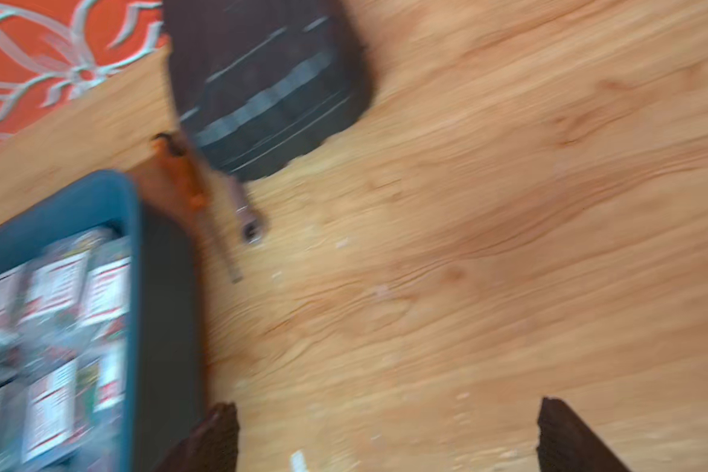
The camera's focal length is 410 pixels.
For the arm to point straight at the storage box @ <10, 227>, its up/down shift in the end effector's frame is 6.8cm down.
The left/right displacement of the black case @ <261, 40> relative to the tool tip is 9.0cm to the left.
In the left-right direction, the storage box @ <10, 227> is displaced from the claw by 28.4cm to the left.
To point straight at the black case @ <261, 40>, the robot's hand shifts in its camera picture up.
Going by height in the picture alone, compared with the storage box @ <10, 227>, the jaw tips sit lower.
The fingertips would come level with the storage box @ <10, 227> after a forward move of 19.4cm.
